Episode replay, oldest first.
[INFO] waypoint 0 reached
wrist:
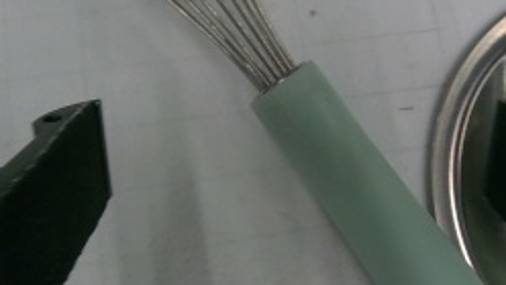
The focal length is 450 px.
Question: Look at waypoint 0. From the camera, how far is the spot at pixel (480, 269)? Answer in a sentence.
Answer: The range from the camera to the spot at pixel (480, 269) is 141 mm.

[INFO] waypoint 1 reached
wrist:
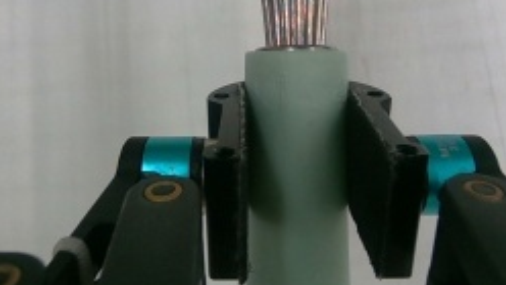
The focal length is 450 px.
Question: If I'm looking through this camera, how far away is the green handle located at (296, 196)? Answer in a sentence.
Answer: The distance from the camera to the green handle located at (296, 196) is 87 mm.

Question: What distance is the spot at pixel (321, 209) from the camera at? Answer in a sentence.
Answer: The spot at pixel (321, 209) lies at roughly 88 mm from the camera.

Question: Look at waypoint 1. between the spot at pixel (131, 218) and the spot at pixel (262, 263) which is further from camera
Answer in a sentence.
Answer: Depth comparison of the spot at pixel (131, 218) and the spot at pixel (262, 263): the farther is the spot at pixel (262, 263).

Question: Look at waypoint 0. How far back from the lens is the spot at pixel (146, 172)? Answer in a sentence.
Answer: The spot at pixel (146, 172) has a depth from the camera of 138 mm.

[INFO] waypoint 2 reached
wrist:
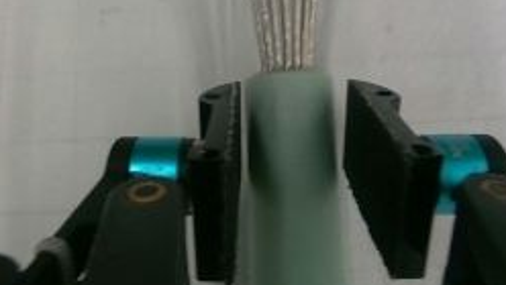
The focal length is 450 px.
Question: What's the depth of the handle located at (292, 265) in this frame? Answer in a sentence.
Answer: The depth at the handle located at (292, 265) is 86 mm.

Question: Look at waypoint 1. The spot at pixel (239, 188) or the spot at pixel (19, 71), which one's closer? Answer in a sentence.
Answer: Of the spot at pixel (19, 71) and the spot at pixel (239, 188), nearest the camera position is the spot at pixel (239, 188).

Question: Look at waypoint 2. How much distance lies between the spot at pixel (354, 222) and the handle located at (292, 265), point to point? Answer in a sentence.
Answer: The real-world distance between the spot at pixel (354, 222) and the handle located at (292, 265) is approximately 41 mm.

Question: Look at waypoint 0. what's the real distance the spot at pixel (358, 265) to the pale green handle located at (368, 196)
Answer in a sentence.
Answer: The straight-line distance between the spot at pixel (358, 265) and the pale green handle located at (368, 196) is 30 mm.

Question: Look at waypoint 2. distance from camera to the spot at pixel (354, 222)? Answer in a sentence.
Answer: The distance from the camera to the spot at pixel (354, 222) is 122 mm.

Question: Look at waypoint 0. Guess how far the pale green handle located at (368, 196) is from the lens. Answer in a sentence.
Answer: The distance from the camera to the pale green handle located at (368, 196) is 123 mm.

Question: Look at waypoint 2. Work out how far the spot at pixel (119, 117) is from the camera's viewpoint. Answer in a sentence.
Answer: The spot at pixel (119, 117) is at a depth of 130 mm.

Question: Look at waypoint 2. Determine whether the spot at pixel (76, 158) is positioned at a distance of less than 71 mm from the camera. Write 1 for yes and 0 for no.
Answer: 0

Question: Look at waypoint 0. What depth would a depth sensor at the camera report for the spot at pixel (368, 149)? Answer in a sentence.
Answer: By my estimate, the spot at pixel (368, 149) is 125 mm from the camera.

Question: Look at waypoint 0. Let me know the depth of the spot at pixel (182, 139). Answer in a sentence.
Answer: Measured from the camera, the spot at pixel (182, 139) is 140 mm away.

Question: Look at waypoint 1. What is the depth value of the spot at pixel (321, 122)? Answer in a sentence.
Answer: From the lens, the spot at pixel (321, 122) is about 89 mm away.

